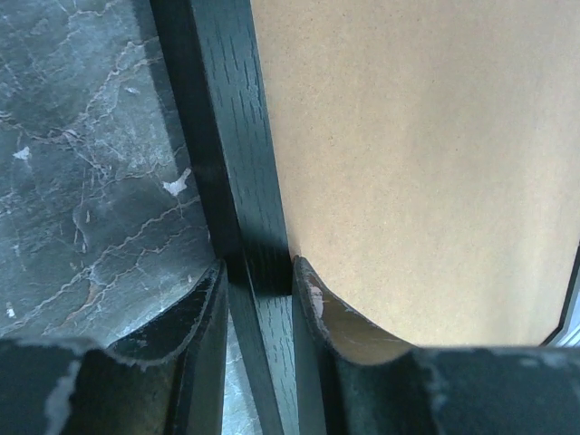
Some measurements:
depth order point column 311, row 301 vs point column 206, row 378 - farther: point column 311, row 301
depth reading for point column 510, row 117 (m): 0.22
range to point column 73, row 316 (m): 0.12
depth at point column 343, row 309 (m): 0.10
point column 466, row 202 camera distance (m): 0.22
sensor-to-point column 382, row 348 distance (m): 0.07
